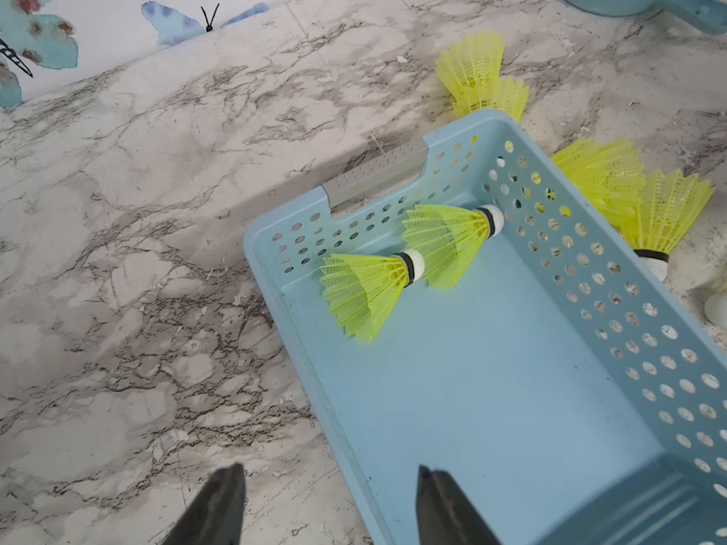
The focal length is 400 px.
Q: Assuming grippers parked at each side edge of the image and the closer one picks things up, will the right gripper pick up the light blue storage box @ (545, 380)?
A: yes
Q: In the picture, is moving to the light blue storage box @ (545, 380) from the centre a move away from or towards the right edge?
A: towards
